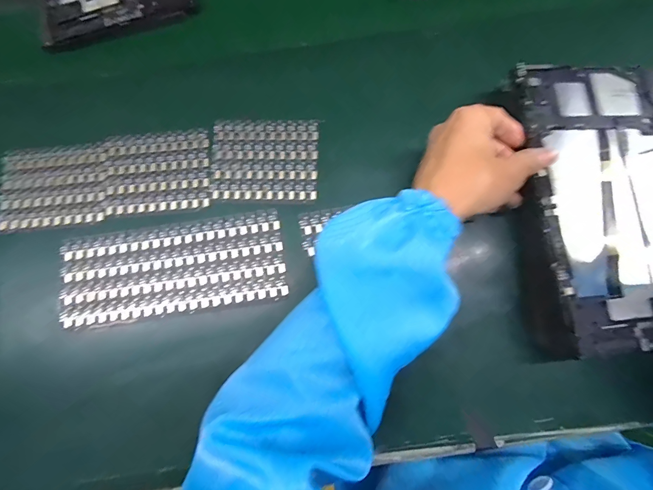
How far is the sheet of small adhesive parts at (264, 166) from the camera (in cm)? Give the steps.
Edge pixels: (211, 160), (317, 160)
True span ≈ 10.2 cm
Span in pixels = 317 - 211 = 106 px
Focal length ≈ 340 px
Distance = focal length × true span / span in pixels = 340 × 10.2 / 106 = 32.7 cm
